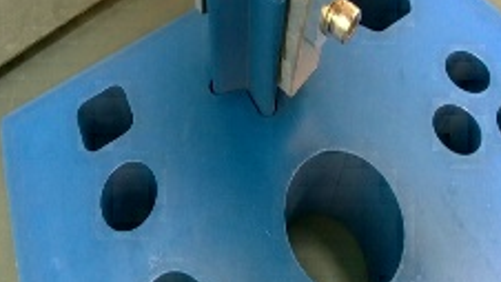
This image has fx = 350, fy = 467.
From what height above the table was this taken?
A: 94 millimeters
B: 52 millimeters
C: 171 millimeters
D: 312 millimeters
C
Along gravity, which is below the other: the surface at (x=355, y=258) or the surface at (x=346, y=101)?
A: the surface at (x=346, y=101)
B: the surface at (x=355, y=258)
B
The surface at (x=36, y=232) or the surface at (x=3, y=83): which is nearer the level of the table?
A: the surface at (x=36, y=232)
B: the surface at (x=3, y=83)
B
